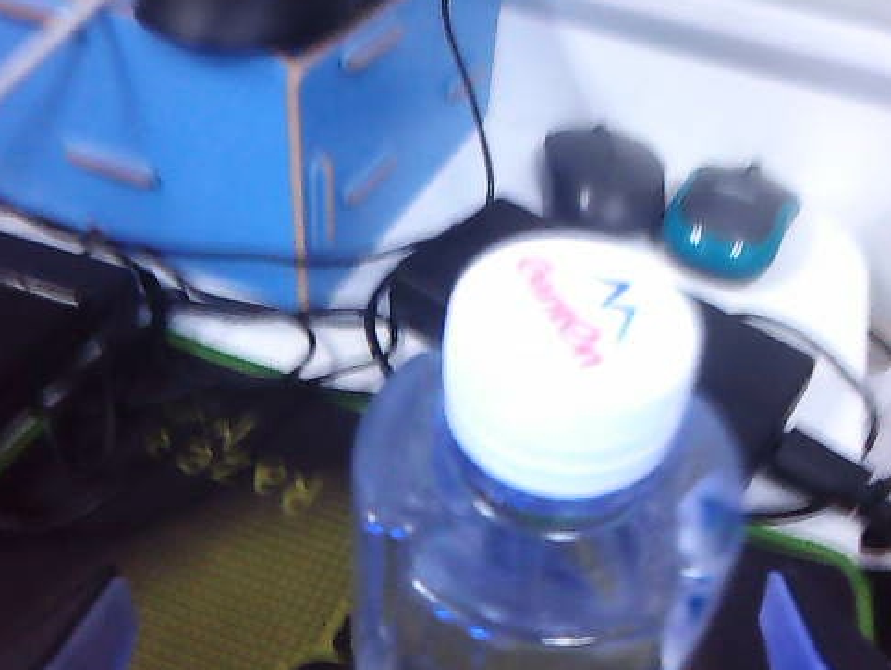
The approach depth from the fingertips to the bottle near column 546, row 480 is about 0.4 in.
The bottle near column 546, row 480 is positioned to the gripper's right.
